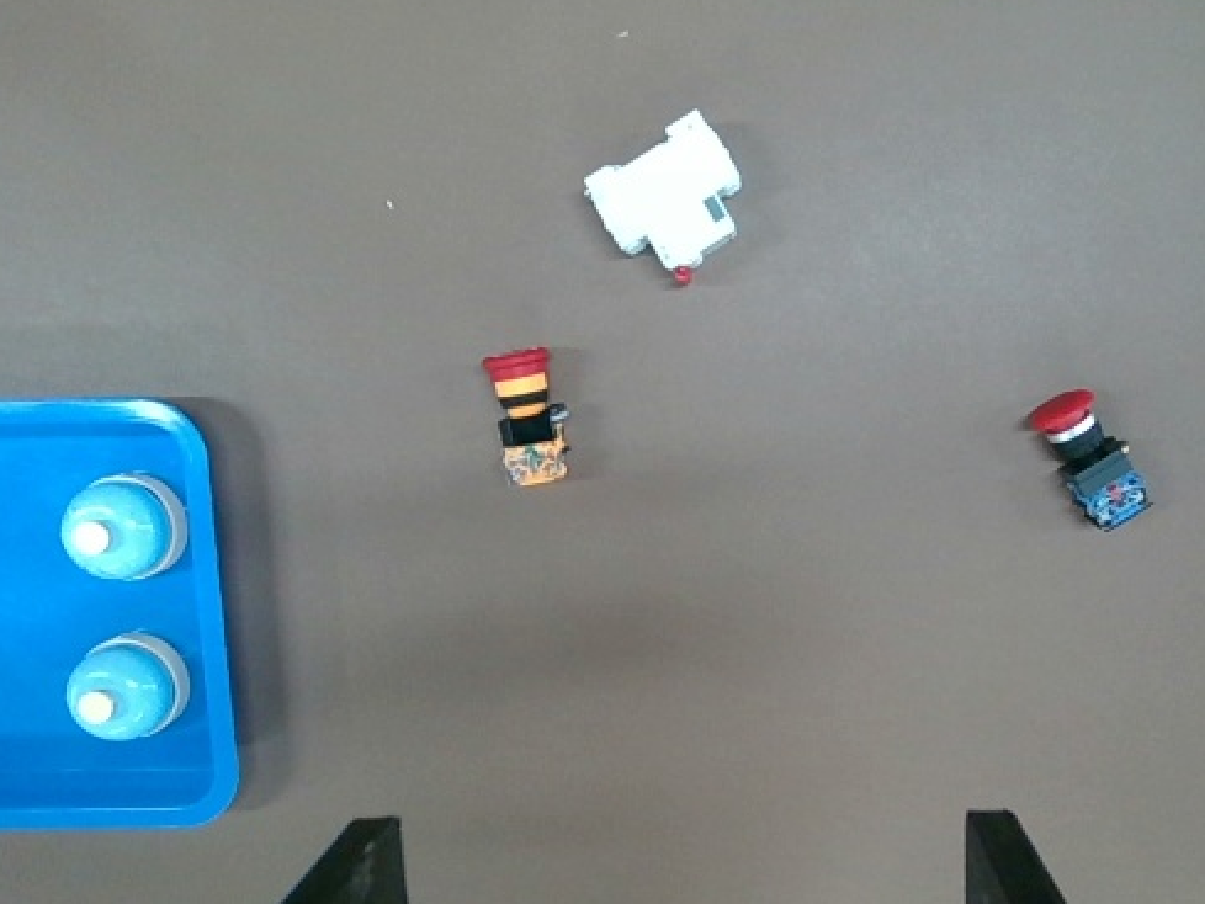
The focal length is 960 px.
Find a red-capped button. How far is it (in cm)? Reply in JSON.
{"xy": [1068, 407], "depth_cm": 53.9}
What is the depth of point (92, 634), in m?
0.594
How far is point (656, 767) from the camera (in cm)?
60.3
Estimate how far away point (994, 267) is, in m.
0.555
